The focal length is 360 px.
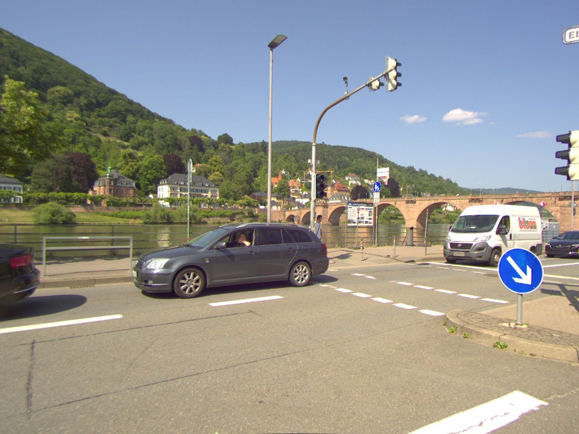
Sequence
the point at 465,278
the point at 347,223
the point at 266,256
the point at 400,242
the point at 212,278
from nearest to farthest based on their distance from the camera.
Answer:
the point at 212,278
the point at 266,256
the point at 465,278
the point at 347,223
the point at 400,242

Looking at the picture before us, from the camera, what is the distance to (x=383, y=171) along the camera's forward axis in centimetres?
1947

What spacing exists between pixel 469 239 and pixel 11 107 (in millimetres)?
15022

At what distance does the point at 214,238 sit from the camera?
7.73 m

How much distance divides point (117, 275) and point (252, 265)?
3743 mm

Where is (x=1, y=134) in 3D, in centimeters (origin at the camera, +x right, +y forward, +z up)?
(-778, 987, 214)

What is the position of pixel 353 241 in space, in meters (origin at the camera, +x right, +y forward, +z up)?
(3.32, 18.38, -1.21)

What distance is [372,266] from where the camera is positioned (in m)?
12.6

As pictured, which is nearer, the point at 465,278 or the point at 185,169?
the point at 465,278

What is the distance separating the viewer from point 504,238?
46.2 ft

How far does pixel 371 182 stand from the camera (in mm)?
20075

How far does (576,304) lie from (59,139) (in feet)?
44.6

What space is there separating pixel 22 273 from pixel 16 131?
21.1 feet

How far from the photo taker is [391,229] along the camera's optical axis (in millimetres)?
20882

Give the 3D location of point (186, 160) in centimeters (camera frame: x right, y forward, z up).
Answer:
(-401, 1397, 210)

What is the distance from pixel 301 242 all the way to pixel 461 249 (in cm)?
835

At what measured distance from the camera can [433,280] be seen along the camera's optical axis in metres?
9.16

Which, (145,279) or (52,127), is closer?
(145,279)

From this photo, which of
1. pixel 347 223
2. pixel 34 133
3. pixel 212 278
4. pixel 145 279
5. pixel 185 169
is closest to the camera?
pixel 145 279

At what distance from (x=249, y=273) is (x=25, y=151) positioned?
28.2ft

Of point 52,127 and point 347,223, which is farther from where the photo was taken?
point 347,223

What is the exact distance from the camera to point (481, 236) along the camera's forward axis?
1350 centimetres

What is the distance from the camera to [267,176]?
1211 centimetres
